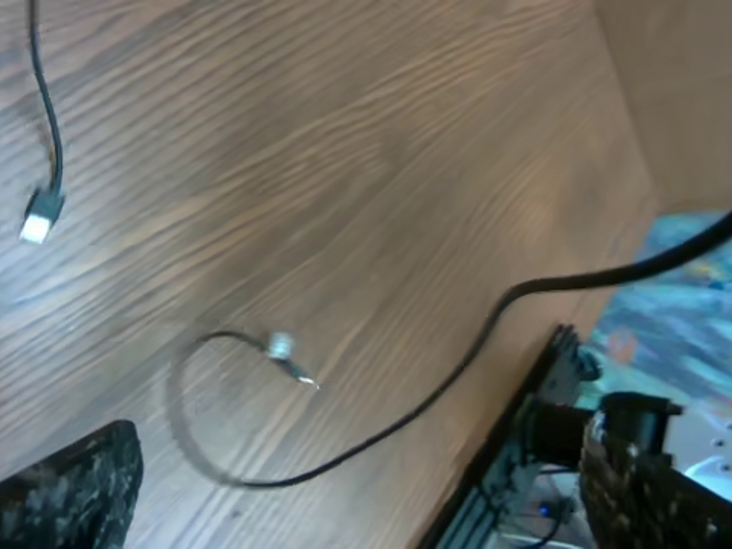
the white plug at pixel x=35, y=226 depth value (cm) = 28
depth of the spot at pixel x=563, y=83 (cm) = 67
the spot at pixel x=295, y=253 depth (from camera) (cm) = 39
the spot at pixel x=168, y=307 observed depth (cm) = 33
the white plug at pixel x=35, y=226 distance from the spot at pixel x=295, y=253 (cm) = 17
